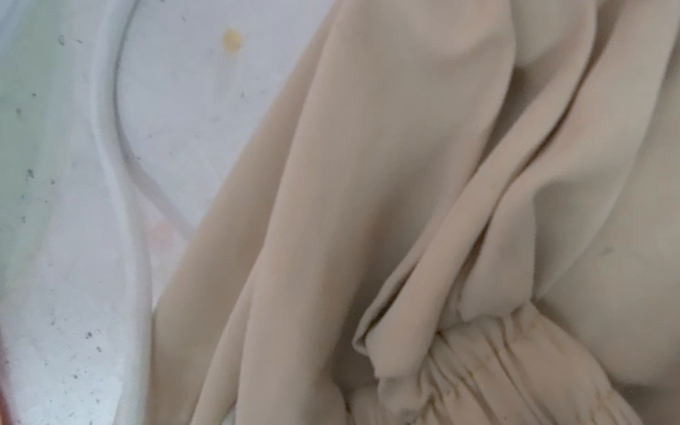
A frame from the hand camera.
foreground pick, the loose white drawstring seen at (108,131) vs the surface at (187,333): the surface at (187,333)
